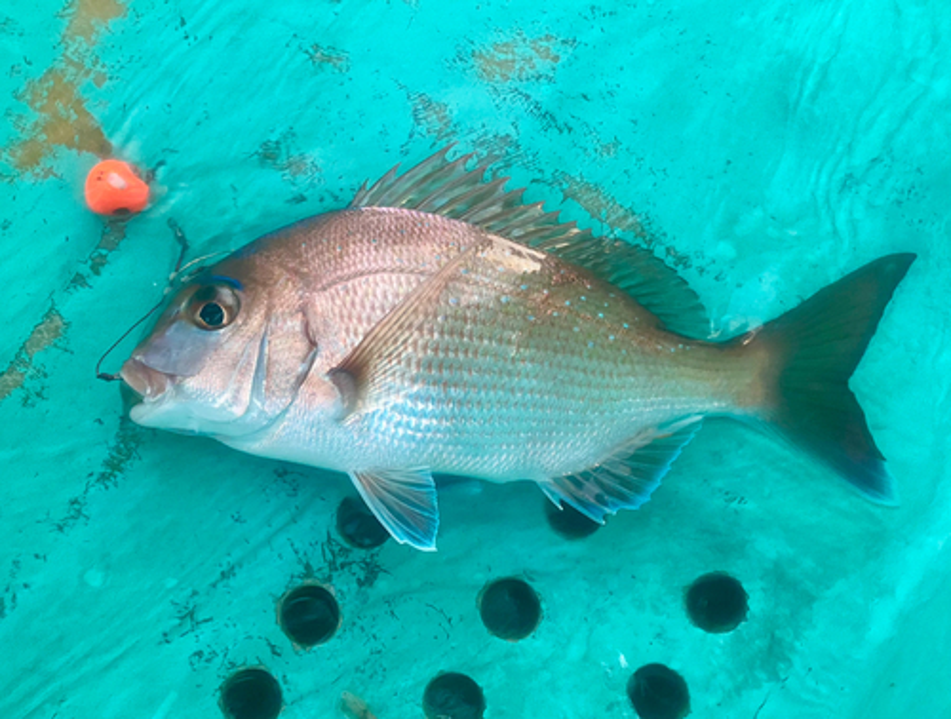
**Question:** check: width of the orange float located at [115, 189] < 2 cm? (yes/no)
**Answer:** No.

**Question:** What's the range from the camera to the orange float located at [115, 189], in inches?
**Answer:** 15.3

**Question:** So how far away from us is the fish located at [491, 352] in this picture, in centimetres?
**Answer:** 35.7

